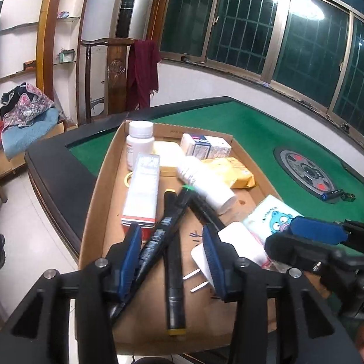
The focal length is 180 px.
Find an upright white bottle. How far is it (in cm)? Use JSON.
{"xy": [140, 143], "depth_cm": 20.9}
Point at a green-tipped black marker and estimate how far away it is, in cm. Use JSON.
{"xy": [166, 227], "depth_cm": 14.5}
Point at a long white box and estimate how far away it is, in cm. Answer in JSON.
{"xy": [141, 193], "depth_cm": 16.1}
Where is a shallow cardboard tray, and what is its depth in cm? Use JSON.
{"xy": [102, 189], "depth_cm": 16.6}
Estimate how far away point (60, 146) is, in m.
0.260
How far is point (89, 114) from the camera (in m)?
0.978
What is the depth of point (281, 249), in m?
0.092
